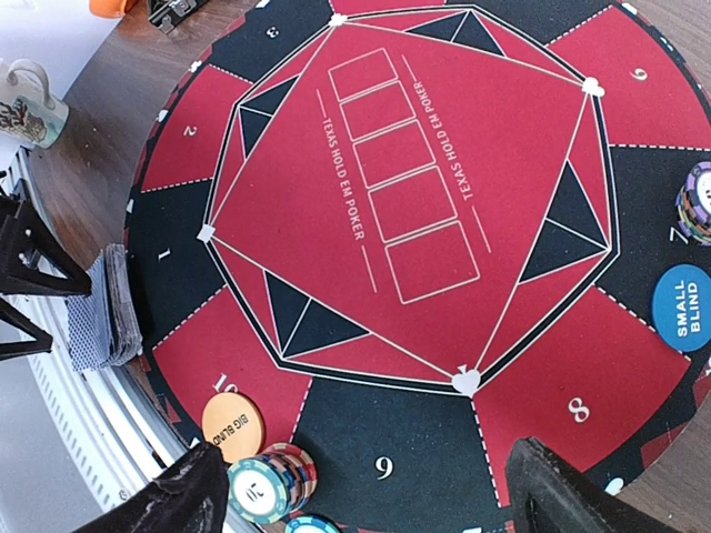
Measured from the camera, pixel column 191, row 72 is 31.7 cm away.
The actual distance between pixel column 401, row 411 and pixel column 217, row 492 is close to 12.5 cm.
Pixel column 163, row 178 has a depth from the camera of 29.1 cm.
